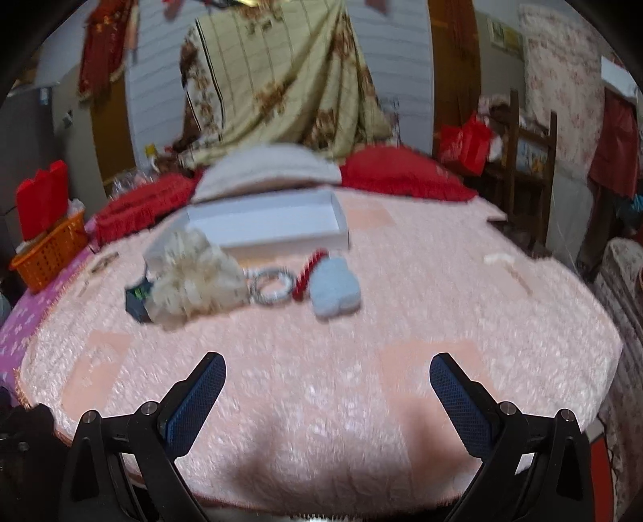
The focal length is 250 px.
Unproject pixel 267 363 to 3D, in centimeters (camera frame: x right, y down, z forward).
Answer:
(-5.1, 7.0, 21.1)

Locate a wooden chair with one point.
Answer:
(526, 161)

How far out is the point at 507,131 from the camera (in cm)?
79.0

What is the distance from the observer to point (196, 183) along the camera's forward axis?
0.568m

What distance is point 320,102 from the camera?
906 millimetres

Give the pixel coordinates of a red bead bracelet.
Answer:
(308, 271)

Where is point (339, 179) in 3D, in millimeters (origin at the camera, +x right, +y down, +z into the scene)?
(40, -267, 585)

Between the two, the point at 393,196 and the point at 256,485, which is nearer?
the point at 256,485

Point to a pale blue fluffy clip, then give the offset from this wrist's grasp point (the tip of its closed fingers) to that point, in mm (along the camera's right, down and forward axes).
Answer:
(336, 287), offset (11, -34, 113)

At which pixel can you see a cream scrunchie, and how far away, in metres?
(197,277), 0.247 metres

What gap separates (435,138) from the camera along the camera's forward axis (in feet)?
3.789

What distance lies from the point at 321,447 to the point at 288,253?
26.4 centimetres

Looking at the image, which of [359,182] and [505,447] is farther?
[359,182]

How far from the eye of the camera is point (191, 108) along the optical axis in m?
0.831

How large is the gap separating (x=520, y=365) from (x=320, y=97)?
119.2cm

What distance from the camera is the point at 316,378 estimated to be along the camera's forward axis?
19.8cm

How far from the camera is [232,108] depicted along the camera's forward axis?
0.911m

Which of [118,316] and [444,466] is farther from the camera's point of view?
[118,316]

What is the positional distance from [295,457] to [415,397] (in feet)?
0.341

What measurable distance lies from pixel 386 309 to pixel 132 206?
645 mm

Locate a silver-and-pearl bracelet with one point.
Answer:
(271, 285)

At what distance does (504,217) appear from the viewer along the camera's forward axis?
0.473m

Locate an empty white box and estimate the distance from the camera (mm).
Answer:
[281, 225], 438 mm
